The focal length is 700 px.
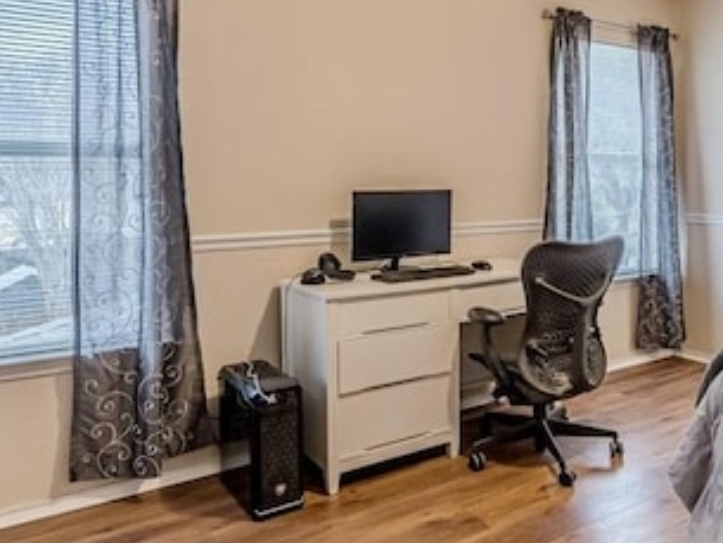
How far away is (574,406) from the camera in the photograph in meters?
3.80

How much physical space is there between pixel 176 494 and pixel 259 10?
2044 millimetres

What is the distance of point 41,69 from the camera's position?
2831mm

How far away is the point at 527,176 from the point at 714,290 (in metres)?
1.58

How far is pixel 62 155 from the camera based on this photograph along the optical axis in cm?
287

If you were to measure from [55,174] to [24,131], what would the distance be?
0.18 m

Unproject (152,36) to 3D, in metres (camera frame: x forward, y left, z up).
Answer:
(2.88, 0.79, 0.93)

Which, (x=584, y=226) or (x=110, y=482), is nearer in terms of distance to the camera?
(x=110, y=482)

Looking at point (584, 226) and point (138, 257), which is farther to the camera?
point (584, 226)

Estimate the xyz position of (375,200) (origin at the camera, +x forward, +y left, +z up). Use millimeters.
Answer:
(3292, -80, 336)

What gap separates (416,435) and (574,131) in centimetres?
199

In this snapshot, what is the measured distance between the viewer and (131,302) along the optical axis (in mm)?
2959

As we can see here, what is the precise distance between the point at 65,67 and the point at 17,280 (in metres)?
0.81

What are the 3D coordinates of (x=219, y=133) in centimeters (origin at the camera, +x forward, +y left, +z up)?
(314, 59, 60)

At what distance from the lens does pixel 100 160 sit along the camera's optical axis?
9.41ft

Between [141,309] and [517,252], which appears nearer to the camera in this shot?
[141,309]

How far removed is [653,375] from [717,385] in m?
2.33

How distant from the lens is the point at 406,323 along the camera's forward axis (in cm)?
306

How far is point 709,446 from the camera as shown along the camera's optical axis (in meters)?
2.03

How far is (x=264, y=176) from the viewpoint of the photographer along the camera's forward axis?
3.26 m

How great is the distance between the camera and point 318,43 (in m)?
3.29
